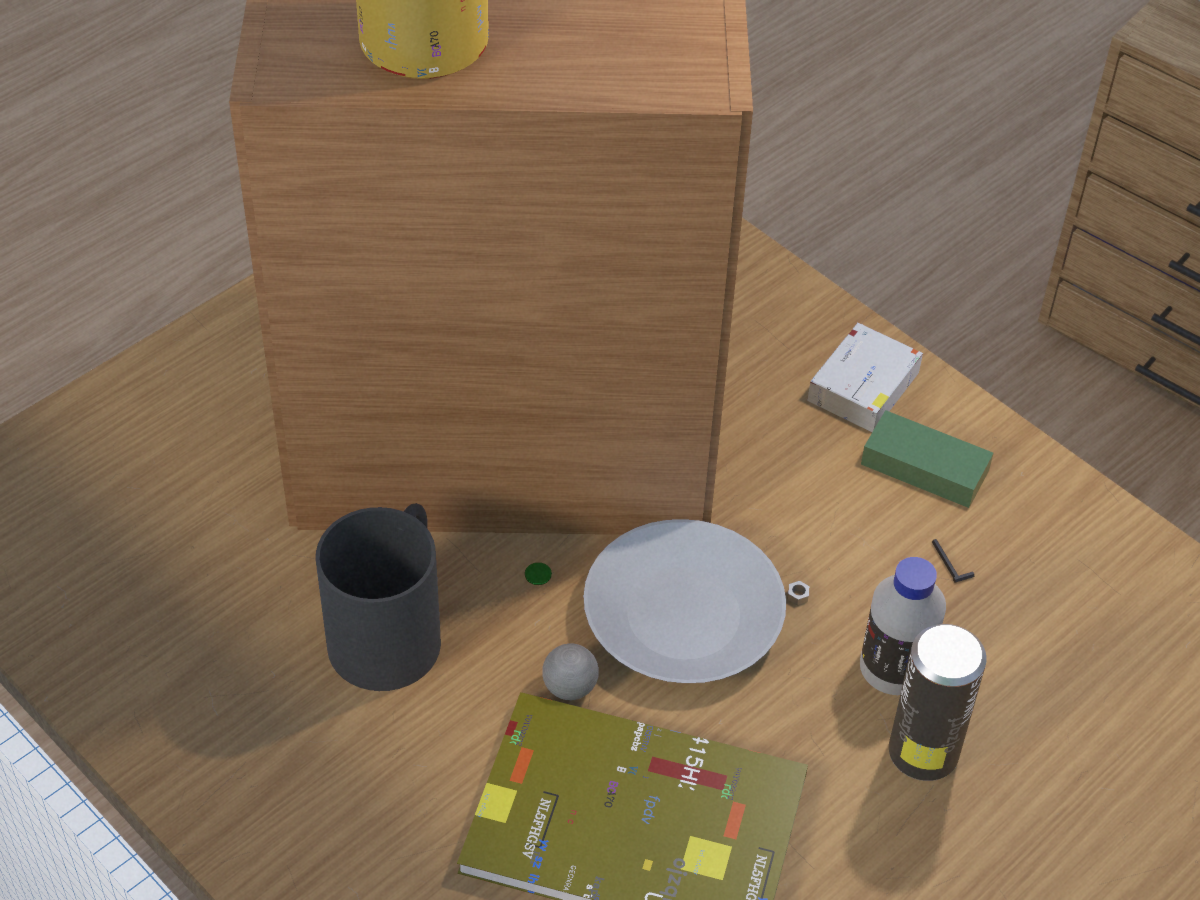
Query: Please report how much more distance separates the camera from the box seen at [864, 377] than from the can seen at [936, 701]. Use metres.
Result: 0.31 meters
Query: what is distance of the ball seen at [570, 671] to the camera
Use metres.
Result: 1.59 meters
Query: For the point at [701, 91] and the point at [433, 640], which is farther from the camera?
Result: the point at [433, 640]
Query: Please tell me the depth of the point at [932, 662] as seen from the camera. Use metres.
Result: 1.49 meters
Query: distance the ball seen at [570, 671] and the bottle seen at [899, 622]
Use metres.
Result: 0.25 meters
